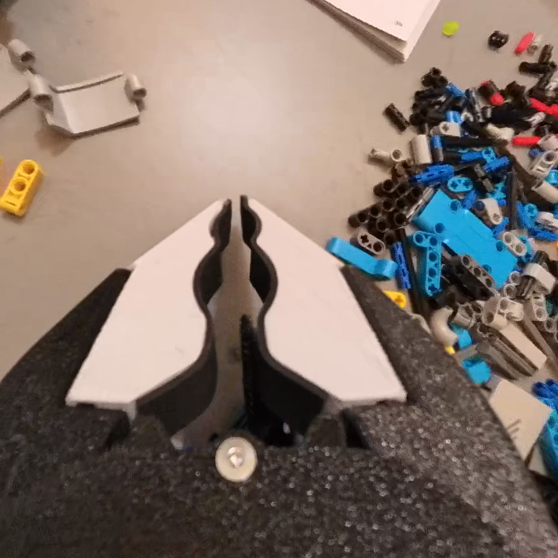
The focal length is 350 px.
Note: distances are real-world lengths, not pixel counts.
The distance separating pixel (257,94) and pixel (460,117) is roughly 11.7 cm.
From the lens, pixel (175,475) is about 5.2 cm away.
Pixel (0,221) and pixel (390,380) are 15.8 cm apart.
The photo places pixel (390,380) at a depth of 7.3 cm.
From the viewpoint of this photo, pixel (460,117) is 20.0 cm away.
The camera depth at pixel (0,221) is 13.3 cm.
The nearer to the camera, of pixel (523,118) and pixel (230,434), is pixel (230,434).
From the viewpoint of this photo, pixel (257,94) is 17.0 cm away.
